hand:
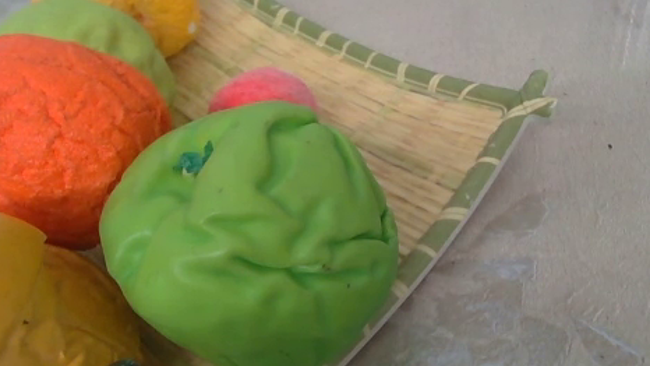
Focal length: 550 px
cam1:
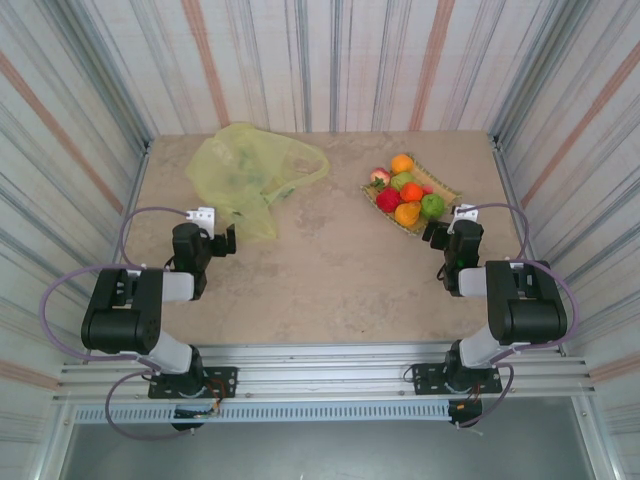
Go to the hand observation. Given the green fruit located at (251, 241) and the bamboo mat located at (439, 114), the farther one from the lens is the bamboo mat.
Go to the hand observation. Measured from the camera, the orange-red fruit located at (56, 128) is thirteen centimetres away.
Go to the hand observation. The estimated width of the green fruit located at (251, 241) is seven centimetres.
